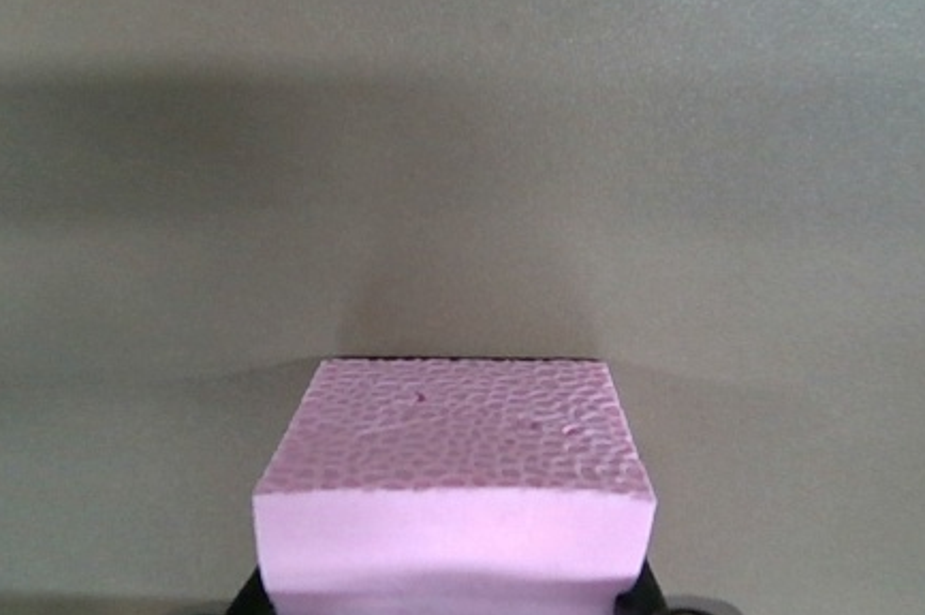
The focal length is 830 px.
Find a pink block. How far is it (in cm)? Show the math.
Pixel: (453, 509)
Edges: (259, 559), (644, 559)
Size in the image = 644 - 259 = 385 px
True size ≈ 5.7 cm
Distance from the camera = focal length * true size / size in the image = 830 * 5.7 / 385 = 12.3 cm
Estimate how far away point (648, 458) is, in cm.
18.6
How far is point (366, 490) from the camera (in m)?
0.120
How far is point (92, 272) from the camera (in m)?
0.172
